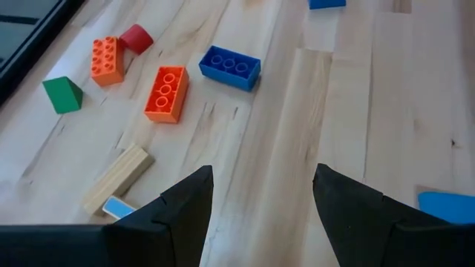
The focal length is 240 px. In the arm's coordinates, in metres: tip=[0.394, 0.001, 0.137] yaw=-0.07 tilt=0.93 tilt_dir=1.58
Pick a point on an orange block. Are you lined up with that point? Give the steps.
Orange block: pixel (162, 111)
Going straight down, the gripper lands at: (266, 231)
Offset right in the picture: about -0.105 m
Offset up in the picture: about 0.120 m
Picture right, in the arm's axes = (cos(yaw), sin(yaw)) = (cos(-0.07), sin(-0.07)) = (0.998, -0.070)
Picture up, in the arm's axes = (-sin(yaw), cos(yaw)) = (0.070, 0.998)
Move = offset right * picture right + offset up * picture up = -0.105 * (0.998, -0.070) + 0.120 * (0.070, 0.998) = (-0.096, 0.127) m
Goal = tip + move = (0.394, 0.001) + (-0.096, 0.127) = (0.298, 0.128) m
Length of the move = sqrt((-0.096)^2 + 0.127^2) = 0.159 m
Lined up (within 0.02 m)? 0.159 >= 0.02, so no
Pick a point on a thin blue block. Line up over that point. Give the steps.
Thin blue block: pixel (450, 207)
Going straight down, the gripper lands at: (266, 231)
Offset right in the picture: about 0.148 m
Offset up in the picture: about 0.011 m
Picture right, in the arm's axes = (cos(yaw), sin(yaw)) = (cos(-0.07), sin(-0.07)) = (0.998, -0.070)
Picture up, in the arm's axes = (-sin(yaw), cos(yaw)) = (0.070, 0.998)
Move = offset right * picture right + offset up * picture up = 0.148 * (0.998, -0.070) + 0.011 * (0.070, 0.998) = (0.148, 0.001) m
Goal = tip + move = (0.394, 0.001) + (0.148, 0.001) = (0.542, 0.002) m
Length of the move = sqrt(0.148^2 + 0.001^2) = 0.148 m
Lined up before the move (within 0.02 m)? 0.148 >= 0.02, so no
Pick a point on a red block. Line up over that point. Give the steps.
Red block: pixel (136, 39)
Going straight down, the gripper lands at: (266, 231)
Offset right in the picture: about -0.157 m
Offset up in the picture: about 0.236 m
Picture right, in the arm's axes = (cos(yaw), sin(yaw)) = (cos(-0.07), sin(-0.07)) = (0.998, -0.070)
Picture up, in the arm's axes = (-sin(yaw), cos(yaw)) = (0.070, 0.998)
Move = offset right * picture right + offset up * picture up = -0.157 * (0.998, -0.070) + 0.236 * (0.070, 0.998) = (-0.140, 0.247) m
Goal = tip + move = (0.394, 0.001) + (-0.140, 0.247) = (0.254, 0.248) m
Length of the move = sqrt((-0.140)^2 + 0.247^2) = 0.284 m
Lined up before the move (within 0.02 m)? 0.284 >= 0.02, so no
